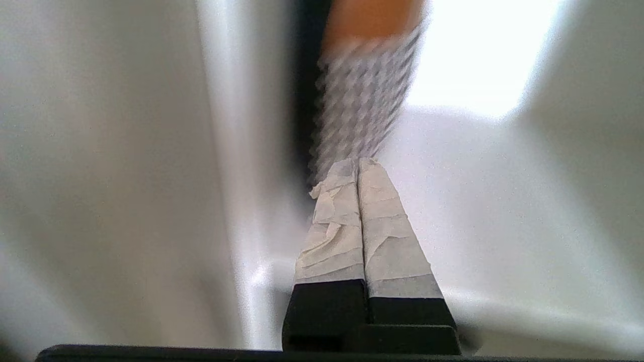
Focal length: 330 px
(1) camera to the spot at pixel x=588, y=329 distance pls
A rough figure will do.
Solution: 305 mm
